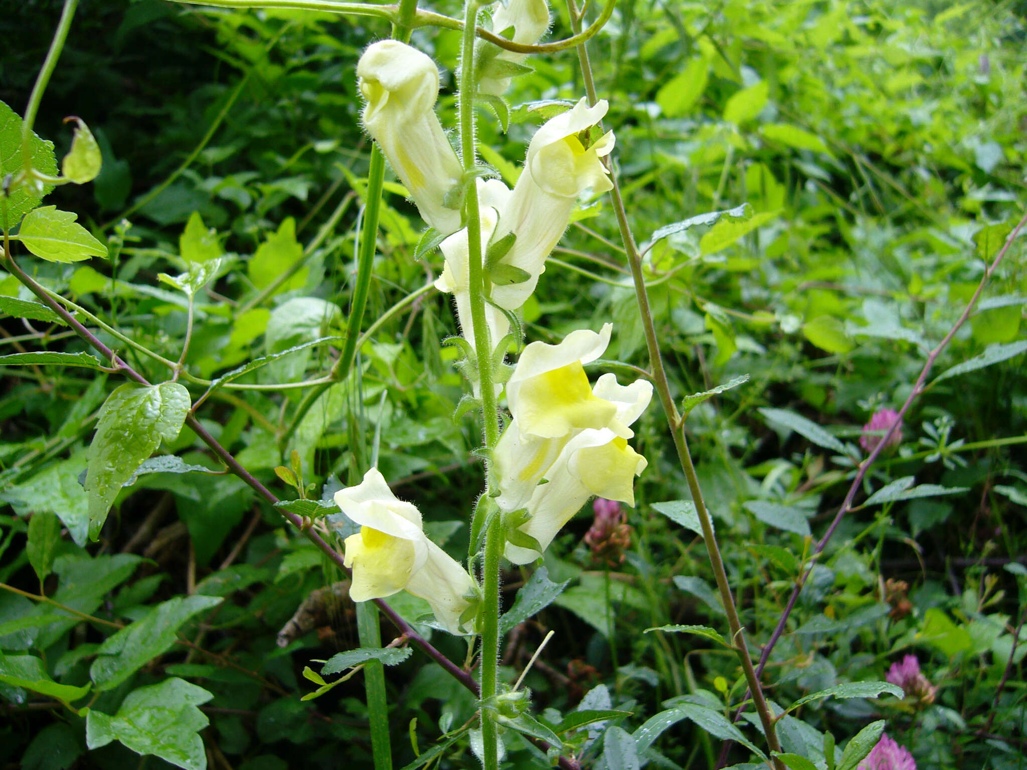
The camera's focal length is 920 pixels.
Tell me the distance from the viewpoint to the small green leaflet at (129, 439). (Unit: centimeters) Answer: 21.3 cm.
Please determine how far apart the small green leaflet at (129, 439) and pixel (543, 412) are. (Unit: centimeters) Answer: 9.7 cm.
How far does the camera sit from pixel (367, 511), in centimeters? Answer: 20.9 cm.
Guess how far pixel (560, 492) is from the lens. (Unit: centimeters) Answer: 22.4 cm.
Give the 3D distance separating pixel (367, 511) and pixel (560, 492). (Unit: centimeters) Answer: 4.7 cm.
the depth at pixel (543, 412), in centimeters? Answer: 20.2 cm.
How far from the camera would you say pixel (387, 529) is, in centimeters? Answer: 20.9 cm.
